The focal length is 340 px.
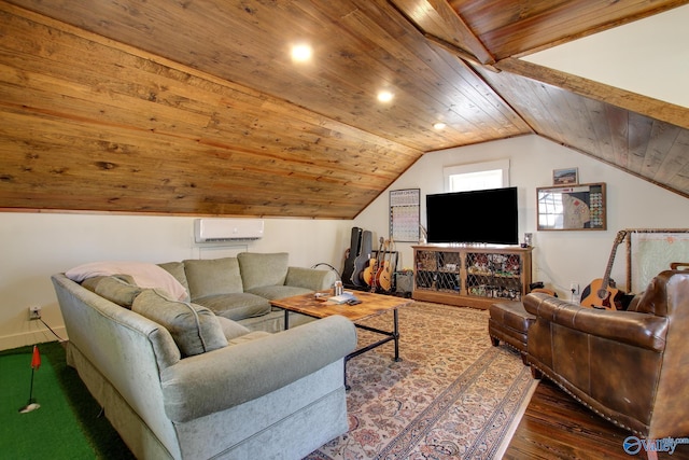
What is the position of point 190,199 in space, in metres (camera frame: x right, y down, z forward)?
(-1.85, -0.36, 4.04)

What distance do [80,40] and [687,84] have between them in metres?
3.33

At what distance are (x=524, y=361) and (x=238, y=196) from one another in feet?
11.9

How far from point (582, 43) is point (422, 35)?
933 millimetres

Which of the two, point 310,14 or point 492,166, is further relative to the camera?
point 492,166

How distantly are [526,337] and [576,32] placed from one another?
213 centimetres

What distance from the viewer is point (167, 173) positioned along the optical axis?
3496 mm

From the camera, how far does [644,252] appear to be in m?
3.69

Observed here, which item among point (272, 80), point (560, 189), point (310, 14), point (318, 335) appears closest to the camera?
point (318, 335)

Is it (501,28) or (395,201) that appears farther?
(395,201)

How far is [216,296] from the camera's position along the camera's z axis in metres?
3.56

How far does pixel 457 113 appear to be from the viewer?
150 inches

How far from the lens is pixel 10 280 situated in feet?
10.2

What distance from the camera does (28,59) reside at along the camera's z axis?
6.81ft

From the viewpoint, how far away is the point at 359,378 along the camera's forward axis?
8.48 feet

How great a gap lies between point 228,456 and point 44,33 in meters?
2.52

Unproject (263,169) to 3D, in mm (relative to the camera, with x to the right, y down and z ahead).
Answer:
(-990, -734, 4105)

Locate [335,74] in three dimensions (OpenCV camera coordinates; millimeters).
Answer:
(-75, -1273, 2768)

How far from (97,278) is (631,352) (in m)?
3.21

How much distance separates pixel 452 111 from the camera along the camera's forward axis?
3736 mm

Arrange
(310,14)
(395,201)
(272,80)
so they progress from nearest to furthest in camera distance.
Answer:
(310,14) < (272,80) < (395,201)

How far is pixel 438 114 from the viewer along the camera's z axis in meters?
3.82

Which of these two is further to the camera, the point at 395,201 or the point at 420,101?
the point at 395,201
